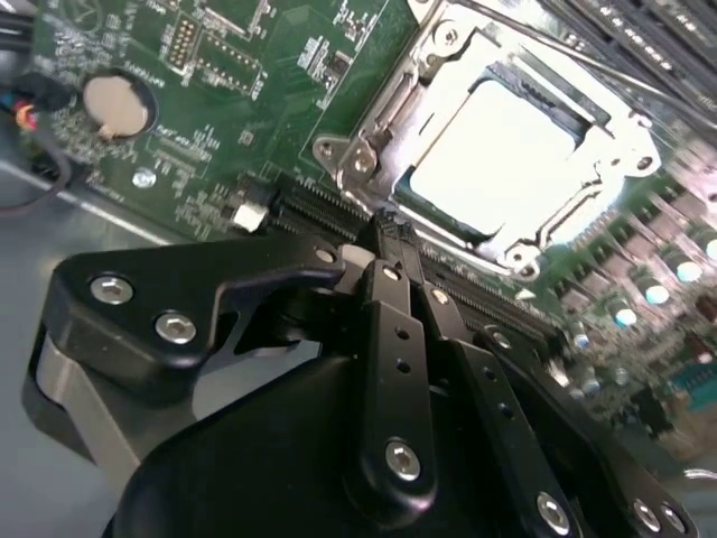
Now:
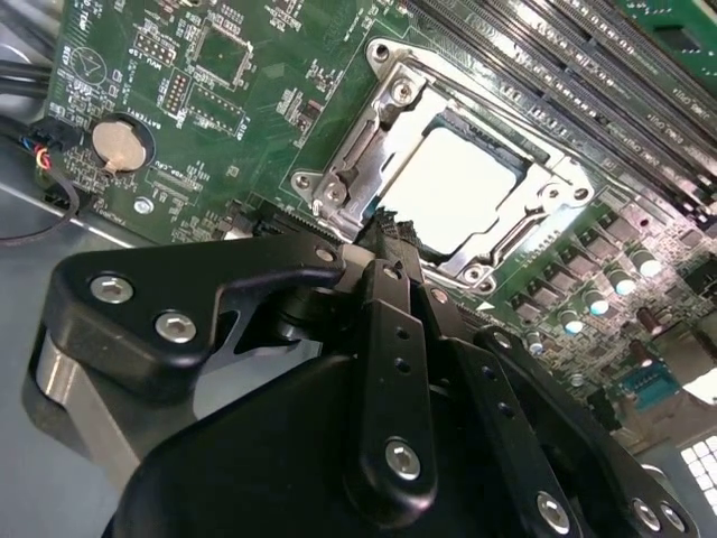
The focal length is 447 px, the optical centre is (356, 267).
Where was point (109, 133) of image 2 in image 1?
[104, 92]
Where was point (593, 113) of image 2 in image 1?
[666, 65]
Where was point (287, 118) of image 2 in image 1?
[310, 73]
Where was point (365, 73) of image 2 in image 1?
[403, 17]
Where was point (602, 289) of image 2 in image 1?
[659, 275]
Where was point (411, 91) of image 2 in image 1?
[458, 37]
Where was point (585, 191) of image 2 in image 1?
[649, 159]
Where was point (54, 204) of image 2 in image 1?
[41, 175]
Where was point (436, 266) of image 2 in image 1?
[474, 248]
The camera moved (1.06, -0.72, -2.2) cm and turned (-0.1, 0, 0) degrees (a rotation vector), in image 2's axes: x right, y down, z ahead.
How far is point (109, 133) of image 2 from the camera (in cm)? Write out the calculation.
Match in image 1: (104, 92)
Lens distortion: small
Corrected for the turn = (104, 92) rotated by (0.1, 0, 0) degrees = (104, 91)
Shift in y = 91 − 133 = -42 px
Pixels from centre = 91 − 267 = -176 px
Depth = (focal length × move down − pixels from centre × move ahead) / shift = (447 × (-0.72) − (-176) × (-2.2)) / (-42) = (-321.84 − 387.2) / (-42) = -709.04 / (-42) = 16.9 cm
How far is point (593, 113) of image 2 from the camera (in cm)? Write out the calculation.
Match in image 1: (666, 65)
Lens distortion: small
Corrected for the turn = (666, 65) rotated by (0.1, 0, 0) degrees = (666, 64)
Shift in x = 666 − 593 = 73 px
Pixels from centre = 666 − 356 = 310 px
Depth = (focal length × move right − pixels from centre × move ahead) / shift = (447 × 1.06 − 310 × (-2.2)) / 73 = (473.82 − (-682)) / 73 = 1155.82 / 73 = 15.8 cm
